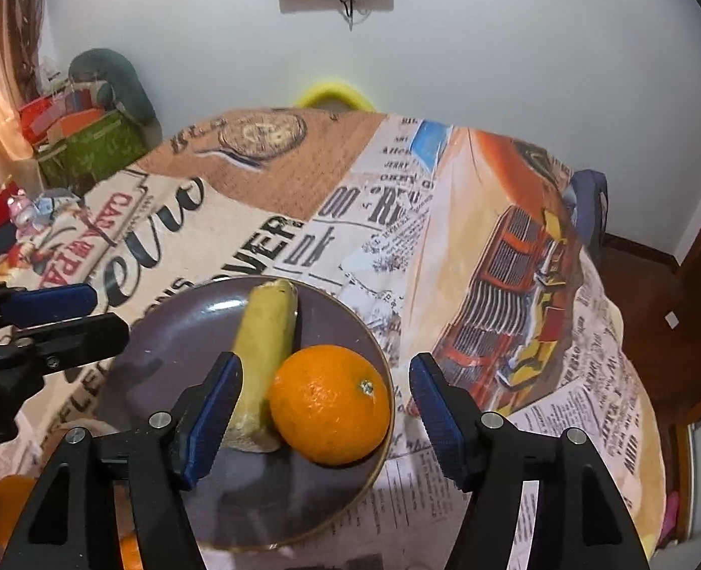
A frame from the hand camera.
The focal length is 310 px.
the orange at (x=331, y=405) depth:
5 inches.
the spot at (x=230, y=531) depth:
5 inches.
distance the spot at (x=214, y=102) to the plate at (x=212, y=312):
50 inches.
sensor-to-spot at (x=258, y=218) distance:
12 inches.
